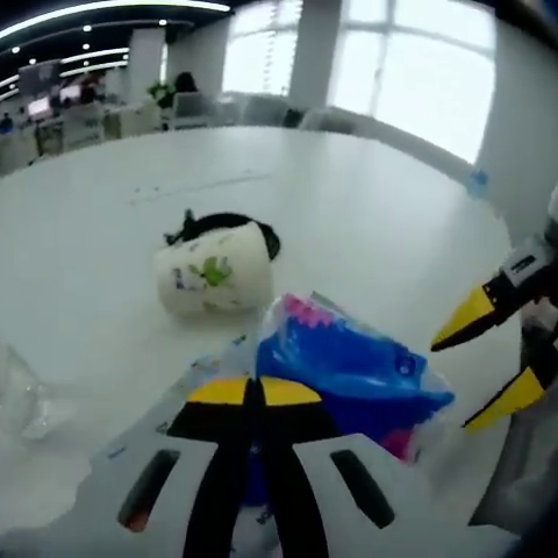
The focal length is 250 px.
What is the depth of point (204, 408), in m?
0.079
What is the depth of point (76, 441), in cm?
10.5
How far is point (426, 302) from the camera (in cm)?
24.6
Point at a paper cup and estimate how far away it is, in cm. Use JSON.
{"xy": [220, 270], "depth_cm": 17.1}
